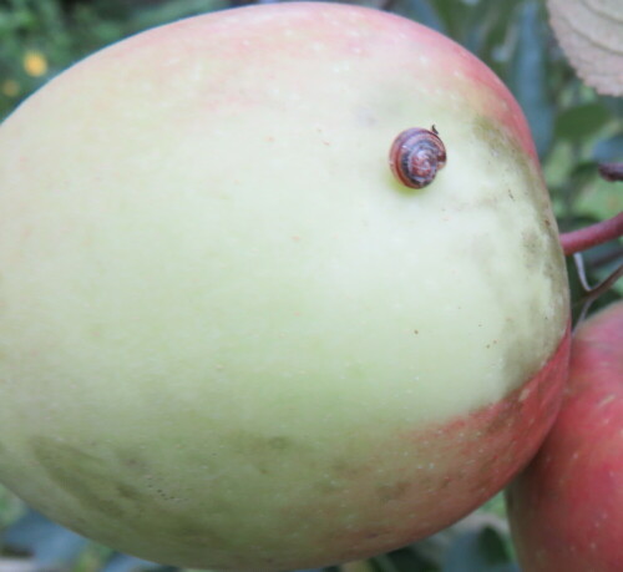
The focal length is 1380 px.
**Roughly how far is the green leaf seen at <581, 121> from the snail shell seen at <418, 156> in the actual scene, in millimetres? No need to be exact.**
157

